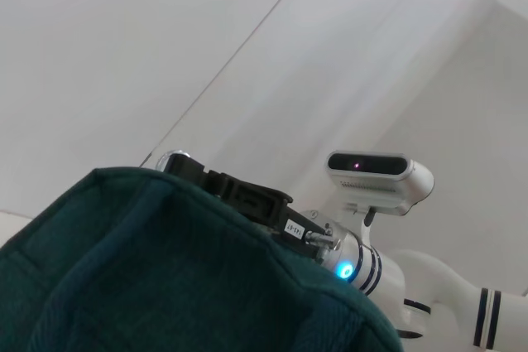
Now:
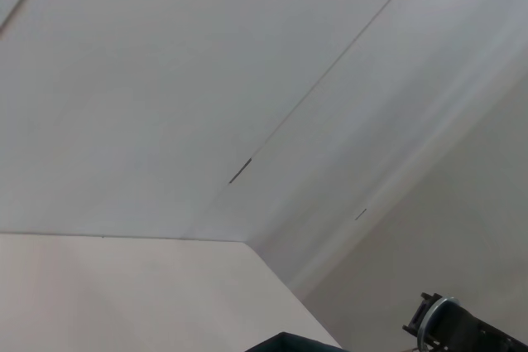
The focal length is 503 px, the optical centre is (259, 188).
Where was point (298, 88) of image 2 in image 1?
[189, 88]
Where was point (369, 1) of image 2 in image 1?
[244, 17]
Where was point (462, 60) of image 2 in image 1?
[339, 84]
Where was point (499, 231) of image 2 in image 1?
[392, 247]
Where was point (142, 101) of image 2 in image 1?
[46, 78]
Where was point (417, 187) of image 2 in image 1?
[319, 211]
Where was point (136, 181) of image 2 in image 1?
[41, 159]
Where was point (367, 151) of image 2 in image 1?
[264, 164]
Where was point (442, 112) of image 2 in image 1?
[330, 134]
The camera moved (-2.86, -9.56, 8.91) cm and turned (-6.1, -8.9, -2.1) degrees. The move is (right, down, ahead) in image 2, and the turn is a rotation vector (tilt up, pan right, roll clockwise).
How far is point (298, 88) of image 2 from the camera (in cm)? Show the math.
In image 1: (189, 88)
Lens distortion: small
Without the rotation = (189, 88) rotated by (6.1, 8.9, 2.1) degrees = (272, 31)
Shift in y = 31 - 88 = -57 px
Pixels from centre = 31 - 188 = -157 px
Depth = (focal length * move down - pixels from centre * move ahead) / shift = (503 * (-9.56) - (-157) * 8.91) / (-57) = (-4808.68 - (-1398.87)) / (-57) = -3409.81 / (-57) = 59.8 cm
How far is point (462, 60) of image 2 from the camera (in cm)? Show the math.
In image 1: (339, 84)
Lens distortion: small
Without the rotation = (339, 84) rotated by (6.1, 8.9, 2.1) degrees = (431, 26)
Shift in y = 26 - 60 = -34 px
Pixels from centre = 26 - 188 = -162 px
Depth = (focal length * move down - pixels from centre * move ahead) / shift = (503 * (-9.56) - (-162) * 8.91) / (-34) = (-4808.68 - (-1443.42)) / (-34) = -3365.26 / (-34) = 99.0 cm
